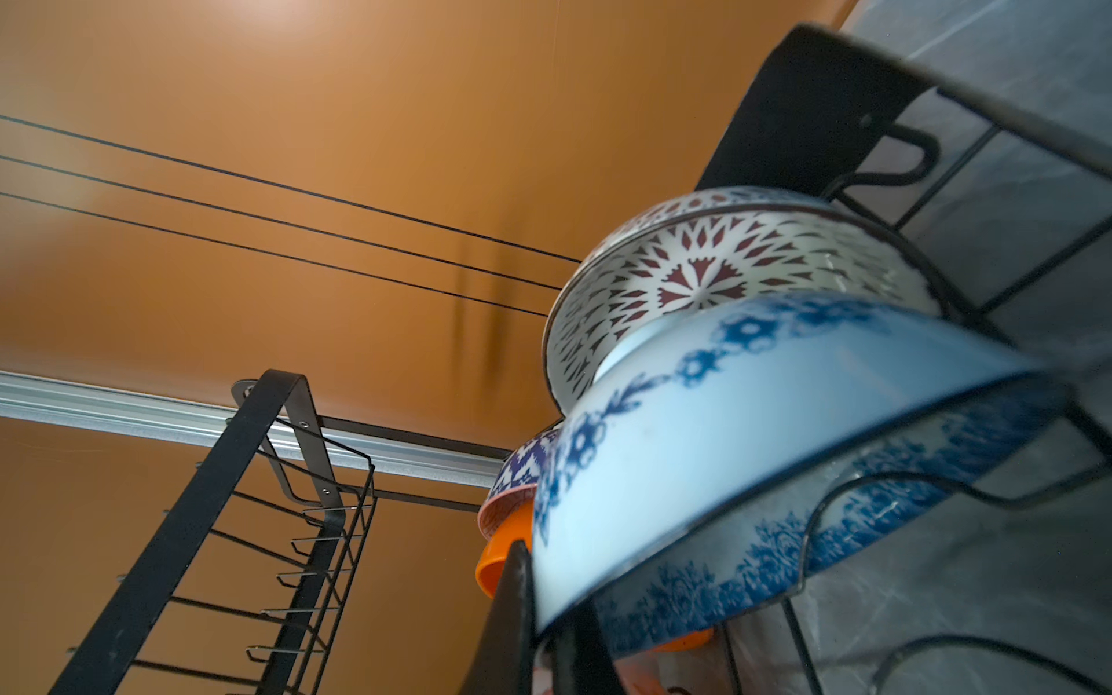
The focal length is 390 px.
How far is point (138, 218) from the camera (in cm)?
33.4
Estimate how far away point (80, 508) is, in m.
0.50
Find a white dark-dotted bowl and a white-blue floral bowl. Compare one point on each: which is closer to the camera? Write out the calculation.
White dark-dotted bowl: at (724, 244), depth ≈ 10.2 cm
White-blue floral bowl: at (515, 483), depth ≈ 18.6 cm
Compare the depths: 10.2 < 18.6
Closer: white dark-dotted bowl
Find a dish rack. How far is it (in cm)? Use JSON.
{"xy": [828, 97], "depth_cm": 12.0}
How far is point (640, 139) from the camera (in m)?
0.26
